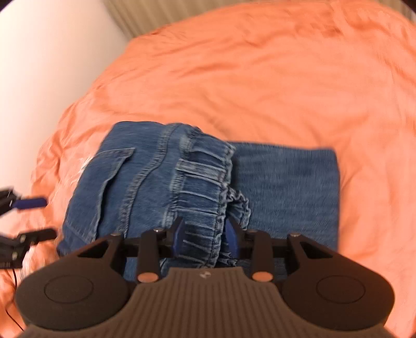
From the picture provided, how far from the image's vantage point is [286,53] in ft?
1.171

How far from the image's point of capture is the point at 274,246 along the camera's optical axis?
8.5 cm

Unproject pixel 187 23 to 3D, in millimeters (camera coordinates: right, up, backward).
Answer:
(-103, 754, -739)

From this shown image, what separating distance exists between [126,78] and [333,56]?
0.595 meters

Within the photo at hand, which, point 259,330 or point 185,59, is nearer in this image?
point 259,330

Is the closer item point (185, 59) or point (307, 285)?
point (307, 285)

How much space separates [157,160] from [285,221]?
0.164 m

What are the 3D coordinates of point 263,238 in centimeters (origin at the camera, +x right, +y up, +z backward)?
(2.7, -3.0, -8.7)

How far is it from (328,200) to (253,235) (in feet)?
0.468

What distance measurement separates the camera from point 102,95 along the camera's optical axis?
0.523 meters

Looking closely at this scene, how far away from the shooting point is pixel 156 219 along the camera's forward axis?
0.637 feet

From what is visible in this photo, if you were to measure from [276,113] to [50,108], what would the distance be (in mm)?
1343

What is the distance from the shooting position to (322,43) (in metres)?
0.344

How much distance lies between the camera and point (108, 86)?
1.812 ft

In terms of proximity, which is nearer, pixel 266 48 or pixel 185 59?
pixel 266 48

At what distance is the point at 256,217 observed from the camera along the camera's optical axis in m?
0.205

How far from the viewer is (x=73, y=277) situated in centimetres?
4.7
